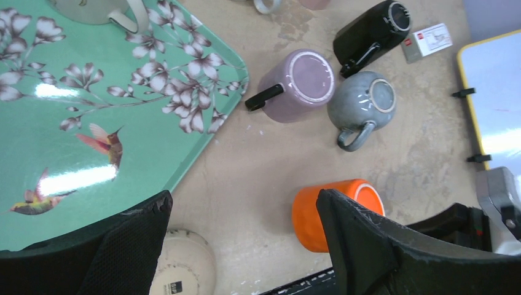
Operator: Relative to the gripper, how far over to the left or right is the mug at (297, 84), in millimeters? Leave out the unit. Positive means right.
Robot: 51
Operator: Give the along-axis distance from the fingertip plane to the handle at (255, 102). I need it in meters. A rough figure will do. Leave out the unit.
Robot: 0.21
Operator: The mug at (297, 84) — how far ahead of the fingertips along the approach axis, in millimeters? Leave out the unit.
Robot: 210
